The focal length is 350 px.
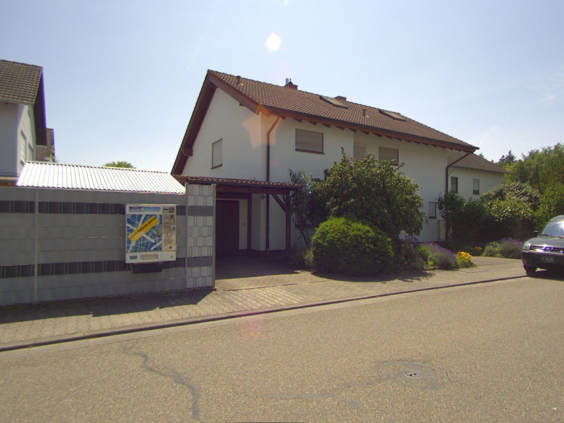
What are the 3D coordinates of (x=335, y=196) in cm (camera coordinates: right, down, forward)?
(197, -53, 1288)

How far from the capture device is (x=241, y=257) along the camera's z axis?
12.9m

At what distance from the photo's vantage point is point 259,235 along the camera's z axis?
528 inches

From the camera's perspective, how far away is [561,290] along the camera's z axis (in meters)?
7.68

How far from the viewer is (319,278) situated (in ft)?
28.3

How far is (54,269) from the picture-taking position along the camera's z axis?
18.8ft

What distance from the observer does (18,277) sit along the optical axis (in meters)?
5.45

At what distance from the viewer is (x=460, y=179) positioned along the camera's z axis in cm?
2962

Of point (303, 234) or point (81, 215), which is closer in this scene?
point (81, 215)

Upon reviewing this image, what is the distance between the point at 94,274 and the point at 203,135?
1385 cm

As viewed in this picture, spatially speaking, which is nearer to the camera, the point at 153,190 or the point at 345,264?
the point at 153,190

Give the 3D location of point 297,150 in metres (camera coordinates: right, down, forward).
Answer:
(0.63, -2.42, 14.33)

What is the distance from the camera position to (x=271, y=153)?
44.8 ft

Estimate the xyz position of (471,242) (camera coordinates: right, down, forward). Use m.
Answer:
(9.54, 1.51, 17.87)

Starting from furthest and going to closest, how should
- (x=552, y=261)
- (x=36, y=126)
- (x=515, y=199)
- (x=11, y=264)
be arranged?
(x=36, y=126), (x=515, y=199), (x=552, y=261), (x=11, y=264)

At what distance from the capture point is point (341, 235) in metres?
9.28

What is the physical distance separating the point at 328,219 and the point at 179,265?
4712 millimetres

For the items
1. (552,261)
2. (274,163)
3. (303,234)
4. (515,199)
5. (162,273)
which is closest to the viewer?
(162,273)

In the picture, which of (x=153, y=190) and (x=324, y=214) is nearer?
(x=153, y=190)

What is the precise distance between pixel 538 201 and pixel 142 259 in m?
19.4

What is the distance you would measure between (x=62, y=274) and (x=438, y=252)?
1016cm

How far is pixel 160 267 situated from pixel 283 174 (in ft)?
26.8

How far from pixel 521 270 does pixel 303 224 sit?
6653mm
